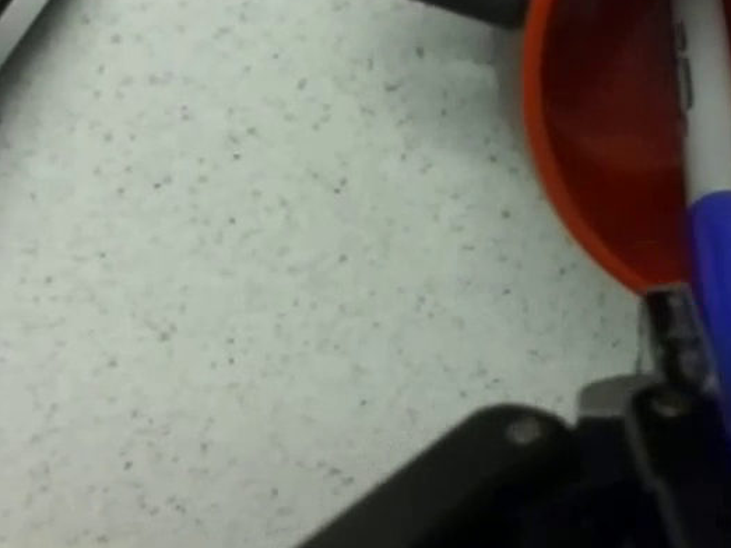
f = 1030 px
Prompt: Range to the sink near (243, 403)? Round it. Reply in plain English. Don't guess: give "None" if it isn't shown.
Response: None

